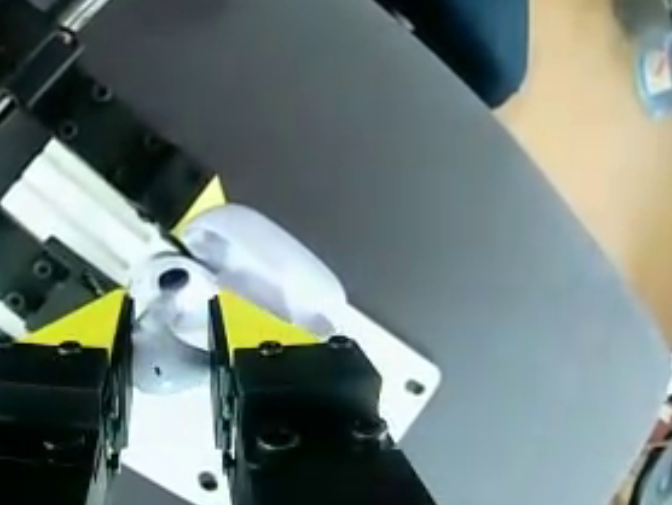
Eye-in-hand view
**In this image, is pixel (533, 453) over 0.9 meters away from the camera? Write 1 for yes and 0 for no.**
0

**How far from pixel (211, 95) is pixel (138, 209)?**
0.177 meters

**How far back from the lens is pixel (47, 85)?**
0.111 meters

**Estimate the distance from the camera to pixel (201, 486).**
0.295 meters

